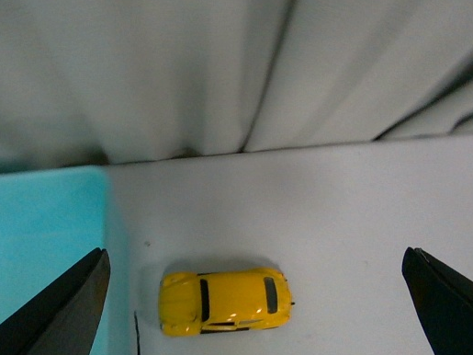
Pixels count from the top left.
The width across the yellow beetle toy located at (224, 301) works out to four centimetres.
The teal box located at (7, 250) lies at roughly thirty centimetres from the camera.
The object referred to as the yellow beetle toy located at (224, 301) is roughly ten centimetres long.
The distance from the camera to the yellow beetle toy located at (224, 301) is twenty-six centimetres.
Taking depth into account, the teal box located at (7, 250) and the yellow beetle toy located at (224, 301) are nineteen centimetres apart.
